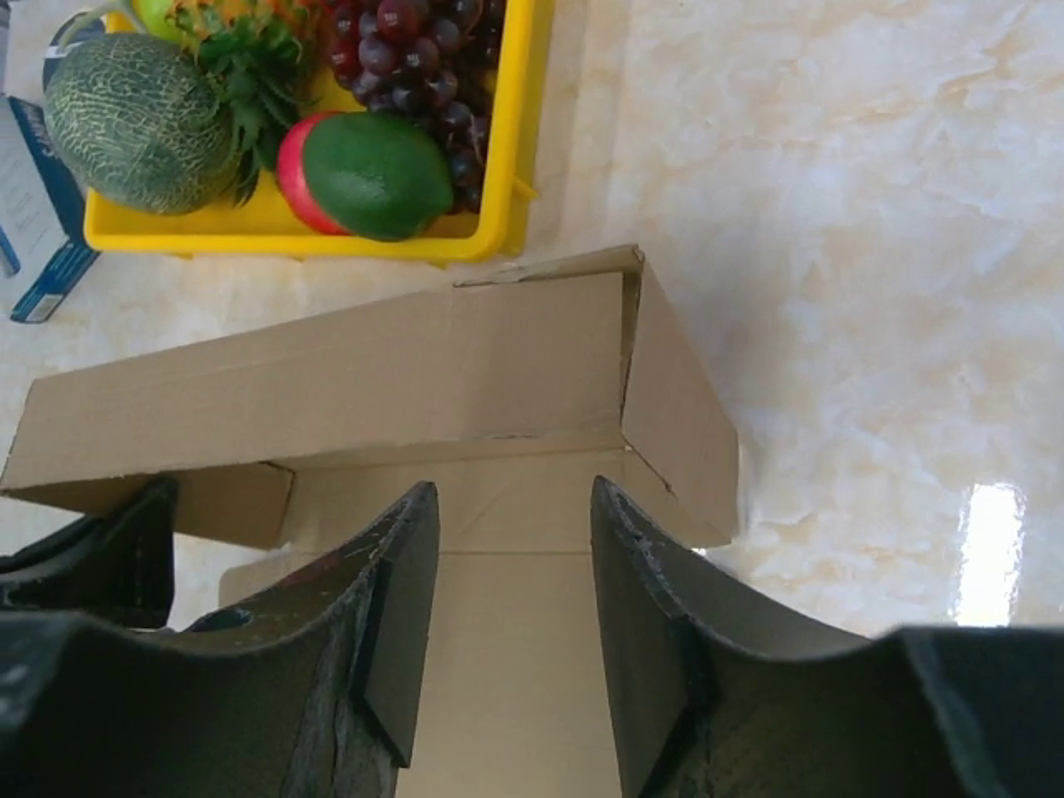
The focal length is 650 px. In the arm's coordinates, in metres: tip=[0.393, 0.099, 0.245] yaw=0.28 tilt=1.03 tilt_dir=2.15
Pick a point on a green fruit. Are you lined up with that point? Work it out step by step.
Green fruit: pixel (374, 170)
Going straight down, the gripper lands at: (702, 477)
Offset right in the image ≈ -0.137 m
Offset up in the image ≈ 0.152 m
Image right, in the arm's axes = (cos(yaw), sin(yaw)) = (cos(0.28), sin(0.28)) = (0.961, 0.276)
Image up, in the arm's axes = (-sin(yaw), cos(yaw)) = (-0.276, 0.961)
Move = offset right × image right + offset up × image up = -0.137 × (0.961, 0.276) + 0.152 × (-0.276, 0.961) = (-0.174, 0.108) m
Target = tip + move = (0.393, 0.099) + (-0.174, 0.108) = (0.219, 0.207) m
Length of the move = √((-0.174)² + 0.108²) = 0.205 m
Lined up (within 0.02 m)? 0.205 ≥ 0.02, so no
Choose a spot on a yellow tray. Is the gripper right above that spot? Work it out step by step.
Yellow tray: pixel (511, 148)
Going straight down, the gripper lands at: (702, 477)
Offset right in the image ≈ -0.086 m
Offset up in the image ≈ 0.175 m
Image right, in the arm's axes = (cos(yaw), sin(yaw)) = (cos(0.28), sin(0.28)) = (0.961, 0.276)
Image up, in the arm's axes = (-sin(yaw), cos(yaw)) = (-0.276, 0.961)
Move = offset right × image right + offset up × image up = -0.086 × (0.961, 0.276) + 0.175 × (-0.276, 0.961) = (-0.131, 0.144) m
Target = tip + move = (0.393, 0.099) + (-0.131, 0.144) = (0.262, 0.243) m
Length of the move = √((-0.131)² + 0.144²) = 0.195 m
Lined up (within 0.02 m)? 0.195 ≥ 0.02, so no
